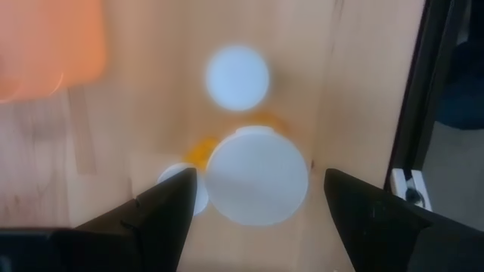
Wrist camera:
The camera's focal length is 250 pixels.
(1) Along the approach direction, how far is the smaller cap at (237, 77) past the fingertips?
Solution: The remaining forward travel before the fingers are even with the smaller cap at (237, 77) is 0.3 inches.
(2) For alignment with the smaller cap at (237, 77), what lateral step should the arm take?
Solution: The left-right offset of the smaller cap at (237, 77) with respect to the end effector is 0.5 inches to the left.
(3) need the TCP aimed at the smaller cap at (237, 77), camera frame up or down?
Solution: In the wrist camera image, pointing straight at the smaller cap at (237, 77) requires the gripper to move up.
